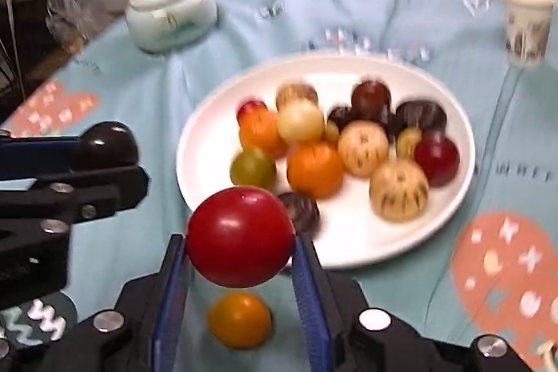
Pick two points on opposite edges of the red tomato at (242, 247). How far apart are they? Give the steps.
Physical span ≈ 3.0 cm
Opposite edges: (220, 190), (257, 284)
Span in pixels = √((257 − 220)² + (284 − 190)²) = 101 px
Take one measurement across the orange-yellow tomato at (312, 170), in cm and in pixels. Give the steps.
Physical span ≈ 4.5 cm
Opposite edges: (286, 170), (344, 170)
Span in pixels = 344 − 286 = 58 px
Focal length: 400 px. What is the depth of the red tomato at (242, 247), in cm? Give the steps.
Depth = focal length × physical span / span in pixels = 400 × 3.0 / 101 = 11.9 cm
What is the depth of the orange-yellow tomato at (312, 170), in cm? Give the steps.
Depth = focal length × physical span / span in pixels = 400 × 4.5 / 58 = 31.0 cm
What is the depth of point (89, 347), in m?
0.064
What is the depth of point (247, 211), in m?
0.113
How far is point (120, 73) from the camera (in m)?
0.545
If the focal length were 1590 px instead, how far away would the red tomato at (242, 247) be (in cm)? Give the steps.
Depth = focal length × physical span / span in pixels = 1590 × 3.0 / 101 = 47.2 cm
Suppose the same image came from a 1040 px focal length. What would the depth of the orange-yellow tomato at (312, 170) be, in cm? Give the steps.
Depth = focal length × physical span / span in pixels = 1040 × 4.5 / 58 = 80.7 cm
